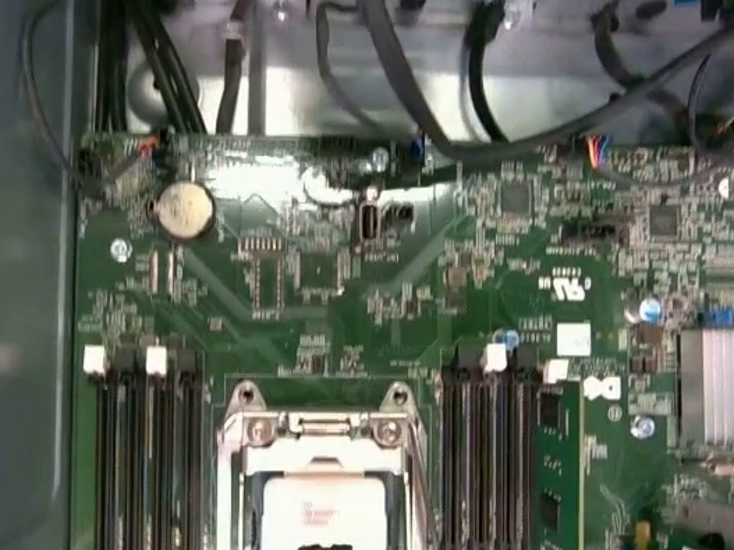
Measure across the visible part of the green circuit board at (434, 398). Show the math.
Actual size ≈ 22.5 cm
Edge pixels: (74, 396), (679, 400)
Size in the image = √((679 − 74)² + (400 − 396)²) = 605 px
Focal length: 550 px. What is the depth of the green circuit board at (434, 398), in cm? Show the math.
Distance = focal length × actual size ÷ size in the image = 550 × 22.5 ÷ 605 = 20.5 cm
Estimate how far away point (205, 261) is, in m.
0.20
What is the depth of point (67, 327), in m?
0.20
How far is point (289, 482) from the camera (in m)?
0.19
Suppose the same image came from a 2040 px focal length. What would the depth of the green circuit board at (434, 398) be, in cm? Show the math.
Distance = focal length × actual size ÷ size in the image = 2040 × 22.5 ÷ 605 = 75.9 cm
